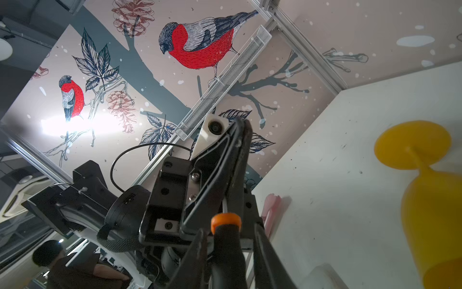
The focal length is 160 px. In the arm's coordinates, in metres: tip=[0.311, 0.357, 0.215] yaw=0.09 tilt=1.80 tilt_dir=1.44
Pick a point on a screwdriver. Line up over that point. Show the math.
Screwdriver: at (226, 240)
Spot straight below the gripper: (228, 234)
Gap right in the image ≈ 0.000 m
Gap up in the image ≈ -0.007 m
Image right, in the arm's axes = (cos(yaw), sin(yaw)) = (cos(0.09), sin(0.09)) = (0.996, 0.090)
Image up, in the arm's axes = (-sin(yaw), cos(yaw)) = (-0.090, 0.996)
Move = gap right × image right + gap up × image up = 0.000 × (0.996, 0.090) + (-0.007) × (-0.090, 0.996) = (0.001, -0.007) m
New position = tip + move = (0.311, 0.357) + (0.001, -0.007) = (0.312, 0.350) m
Distance to move = √(0.001² + (-0.007)²) = 0.007 m
Already lined up (within 0.02 m)? 0.007 < 0.02, so yes
